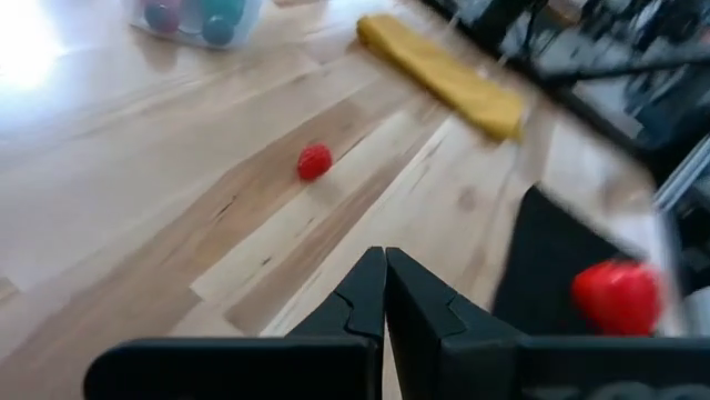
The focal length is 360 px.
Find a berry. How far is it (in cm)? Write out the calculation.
Pixel: (314, 163)
Opposite edges: (298, 176), (327, 147)
Size in the image = √((327 - 298)² + (176 - 147)²) = 41 px
Physical size ≈ 3.0 cm
Depth = focal length × physical size / size in the image = 360 × 3.0 / 41 = 26.3 cm
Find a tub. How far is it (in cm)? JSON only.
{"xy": [200, 18], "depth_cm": 28.1}
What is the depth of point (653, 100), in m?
0.590
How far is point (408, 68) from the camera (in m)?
0.434
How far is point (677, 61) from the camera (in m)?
0.524
